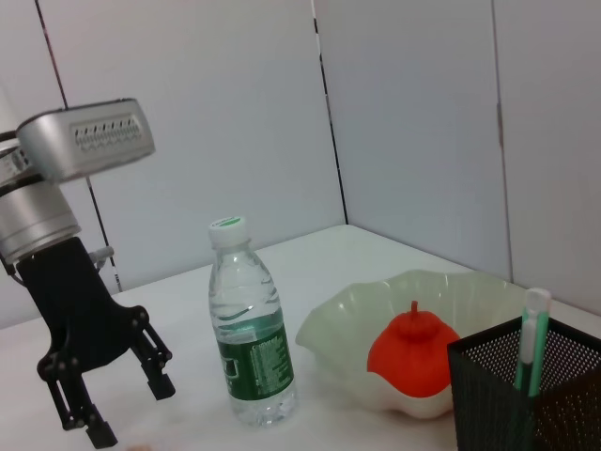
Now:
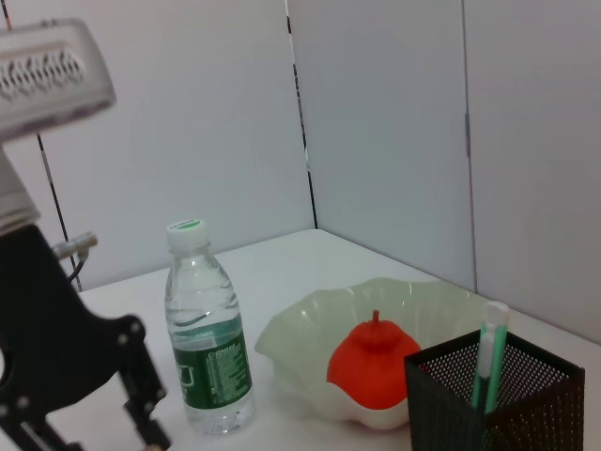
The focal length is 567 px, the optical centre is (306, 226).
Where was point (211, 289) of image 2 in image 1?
[253, 285]
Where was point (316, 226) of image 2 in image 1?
[347, 222]
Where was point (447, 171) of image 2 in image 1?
[479, 162]
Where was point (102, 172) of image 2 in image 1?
[139, 175]
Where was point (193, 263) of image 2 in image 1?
[235, 259]
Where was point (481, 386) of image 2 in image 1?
[524, 371]
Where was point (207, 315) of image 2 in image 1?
[249, 309]
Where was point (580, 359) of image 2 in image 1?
out of view
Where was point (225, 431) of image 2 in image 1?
[270, 422]
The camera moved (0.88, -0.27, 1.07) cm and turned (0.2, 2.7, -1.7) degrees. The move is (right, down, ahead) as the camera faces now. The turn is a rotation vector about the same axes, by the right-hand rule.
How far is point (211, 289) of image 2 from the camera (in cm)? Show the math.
Same point in image 1: (253, 285)
Lens distortion: small
With the camera's turn undone = (253, 285) rotated by (-0.2, -2.7, 1.7) degrees = (224, 285)
Disparity in x = 224 - 211 = 13 px
Pixels from centre = 224 - 306 = -82 px
Depth = (focal length * move right - pixels from centre * move ahead) / disparity = (567 * 0.88 - (-82) * 1.07) / 13 = (498.96 - (-87.74)) / 13 = 586.7 / 13 = 45.1 cm
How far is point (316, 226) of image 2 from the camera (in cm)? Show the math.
Same point in image 1: (347, 222)
Lens distortion: small
With the camera's turn undone = (347, 222) rotated by (-0.2, -2.7, 1.7) degrees = (320, 225)
Disparity in x = 320 - 316 = 4 px, too small to triangulate
Depth: about 101.0 cm
